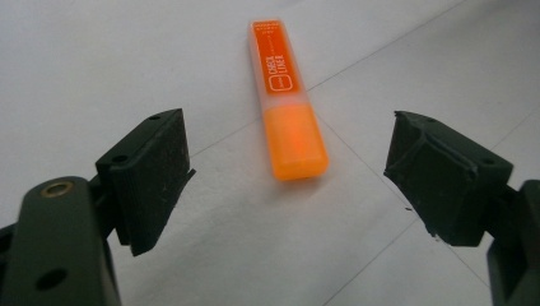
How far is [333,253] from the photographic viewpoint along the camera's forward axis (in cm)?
12.3

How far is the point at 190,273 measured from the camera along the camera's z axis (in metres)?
0.117

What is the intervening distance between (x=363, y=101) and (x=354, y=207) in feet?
0.223

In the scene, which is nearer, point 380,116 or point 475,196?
point 475,196

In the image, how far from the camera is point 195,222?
0.421 feet

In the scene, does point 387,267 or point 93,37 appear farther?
point 93,37

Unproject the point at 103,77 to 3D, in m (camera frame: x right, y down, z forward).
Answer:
(-0.103, -0.047, 0.170)

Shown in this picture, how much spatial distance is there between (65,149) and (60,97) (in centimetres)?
3.8

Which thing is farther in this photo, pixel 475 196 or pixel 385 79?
pixel 385 79

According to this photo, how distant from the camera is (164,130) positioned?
0.285 ft

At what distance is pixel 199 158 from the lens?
0.145 m

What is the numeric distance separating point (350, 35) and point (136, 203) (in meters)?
0.184

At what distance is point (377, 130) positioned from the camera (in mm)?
157

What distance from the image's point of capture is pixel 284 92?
146 mm

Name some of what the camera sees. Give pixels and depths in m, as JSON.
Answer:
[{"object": "highlighter", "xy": [287, 109], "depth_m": 0.140}]

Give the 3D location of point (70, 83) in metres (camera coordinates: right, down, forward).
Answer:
(-0.121, -0.042, 0.166)

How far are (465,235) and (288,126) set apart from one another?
86mm

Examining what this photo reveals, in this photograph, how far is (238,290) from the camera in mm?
115
